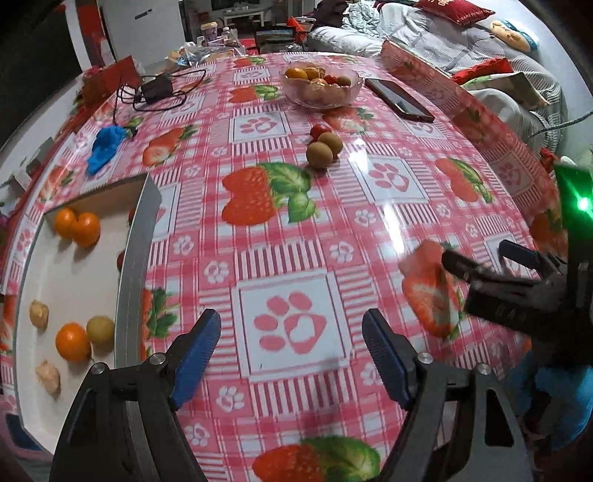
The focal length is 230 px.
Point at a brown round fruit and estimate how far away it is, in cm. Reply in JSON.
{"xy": [320, 156], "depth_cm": 19.8}
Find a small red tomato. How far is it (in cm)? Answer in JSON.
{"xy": [318, 129], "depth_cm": 22.3}
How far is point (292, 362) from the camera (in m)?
0.13
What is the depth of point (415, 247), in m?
0.17
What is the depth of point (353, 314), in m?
0.15
